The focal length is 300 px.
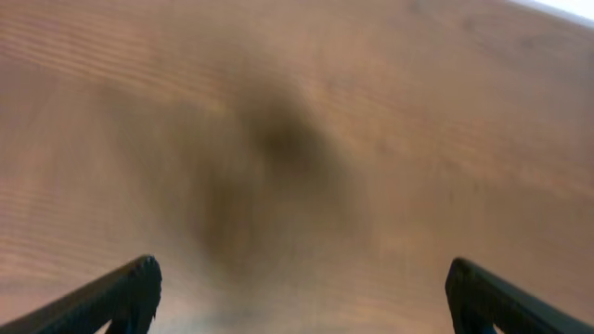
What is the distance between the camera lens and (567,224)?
36.6cm

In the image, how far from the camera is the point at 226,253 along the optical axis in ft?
0.885

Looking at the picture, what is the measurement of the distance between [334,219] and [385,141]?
0.114m

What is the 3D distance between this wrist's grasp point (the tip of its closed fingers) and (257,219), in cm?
19.6

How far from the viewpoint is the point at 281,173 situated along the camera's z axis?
1.008 feet

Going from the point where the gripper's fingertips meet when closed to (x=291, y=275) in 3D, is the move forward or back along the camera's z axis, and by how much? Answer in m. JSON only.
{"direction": "forward", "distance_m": 0.181}

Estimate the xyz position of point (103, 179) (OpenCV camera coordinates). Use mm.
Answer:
(-176, 11, 268)

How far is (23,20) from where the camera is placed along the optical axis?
0.990 feet

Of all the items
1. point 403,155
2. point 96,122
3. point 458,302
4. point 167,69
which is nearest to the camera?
point 458,302

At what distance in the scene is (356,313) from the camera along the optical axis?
27.7 centimetres

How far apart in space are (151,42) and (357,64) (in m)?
0.240

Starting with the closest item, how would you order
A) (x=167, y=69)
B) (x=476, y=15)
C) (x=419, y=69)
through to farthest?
(x=167, y=69) → (x=419, y=69) → (x=476, y=15)

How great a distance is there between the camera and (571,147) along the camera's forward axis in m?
0.413

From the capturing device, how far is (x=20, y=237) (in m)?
0.240

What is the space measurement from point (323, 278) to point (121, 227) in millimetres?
185

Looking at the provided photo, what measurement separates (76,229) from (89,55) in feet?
0.583

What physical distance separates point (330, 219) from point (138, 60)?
0.851ft

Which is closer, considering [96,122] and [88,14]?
[96,122]

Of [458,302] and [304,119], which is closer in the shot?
[458,302]

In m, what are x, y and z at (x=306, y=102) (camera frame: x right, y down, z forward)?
(0.008, -0.074, 0.342)

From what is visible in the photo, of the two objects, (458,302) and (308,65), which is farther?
(308,65)

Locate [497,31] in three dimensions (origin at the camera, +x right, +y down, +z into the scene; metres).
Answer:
(0.307, -0.213, 0.464)

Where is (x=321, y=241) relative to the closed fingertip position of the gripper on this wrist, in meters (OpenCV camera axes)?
(0.022, 0.038, 0.198)

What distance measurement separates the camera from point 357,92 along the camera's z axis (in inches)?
14.32

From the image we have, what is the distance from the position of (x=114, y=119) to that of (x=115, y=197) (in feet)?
0.256

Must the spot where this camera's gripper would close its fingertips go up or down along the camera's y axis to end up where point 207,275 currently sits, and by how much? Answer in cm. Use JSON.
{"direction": "down", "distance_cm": 5.9}

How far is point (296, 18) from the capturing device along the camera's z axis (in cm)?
38.2
